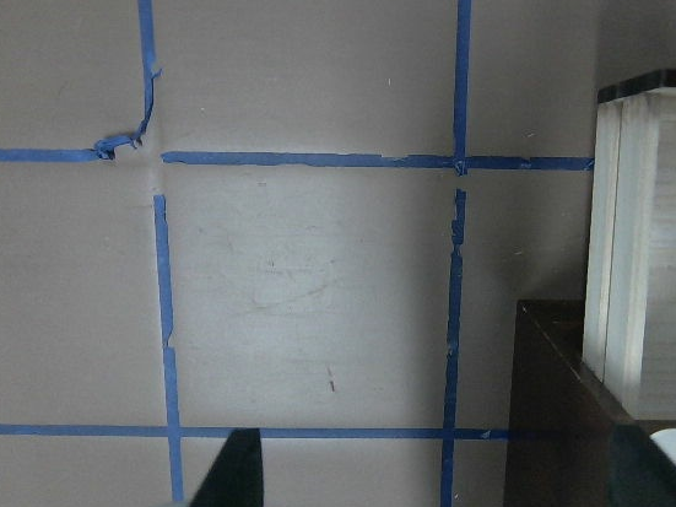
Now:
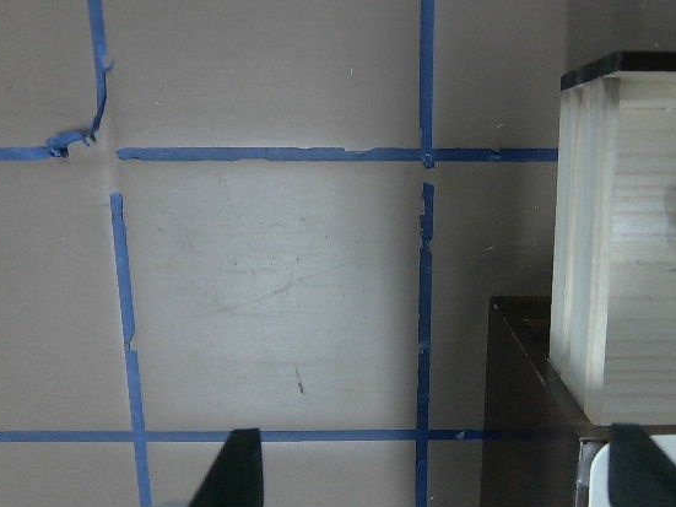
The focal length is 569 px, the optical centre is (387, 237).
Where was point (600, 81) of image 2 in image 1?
[642, 96]
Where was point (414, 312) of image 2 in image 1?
[443, 314]
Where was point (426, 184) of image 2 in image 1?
[458, 191]
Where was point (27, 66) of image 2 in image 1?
[78, 72]
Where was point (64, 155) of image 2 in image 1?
[111, 157]
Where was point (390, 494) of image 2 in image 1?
[416, 491]
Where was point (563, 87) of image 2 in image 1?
[601, 101]
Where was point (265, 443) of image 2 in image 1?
[294, 440]
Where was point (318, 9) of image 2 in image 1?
[359, 21]
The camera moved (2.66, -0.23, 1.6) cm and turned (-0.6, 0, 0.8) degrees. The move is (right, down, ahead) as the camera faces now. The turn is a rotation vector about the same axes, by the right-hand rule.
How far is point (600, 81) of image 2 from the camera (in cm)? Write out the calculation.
Match in image 1: (642, 96)
Lens distortion: small
Without the rotation = (642, 96) rotated by (0.6, 0, -0.8) degrees = (641, 86)
Shift in x = 641 - 600 = 41 px
Pixels from centre = 641 - 387 = 254 px
Depth = (focal length * move right - pixels from centre * move ahead) / shift = (569 * 2.66 - 254 * 1.6) / 41 = (1513.54 - 406.4) / 41 = 1107.14 / 41 = 27.0 cm
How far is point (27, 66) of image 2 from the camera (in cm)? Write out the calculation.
Match in image 1: (78, 72)
Lens distortion: small
Without the rotation = (78, 72) rotated by (0.6, 0, -0.8) degrees = (75, 70)
Shift in x = 75 - 27 = 48 px
Pixels from centre = 75 - 387 = -312 px
Depth = (focal length * move right - pixels from centre * move ahead) / shift = (569 * 2.66 - (-312) * 1.6) / 48 = (1513.54 - (-499.2)) / 48 = 2012.74 / 48 = 41.9 cm
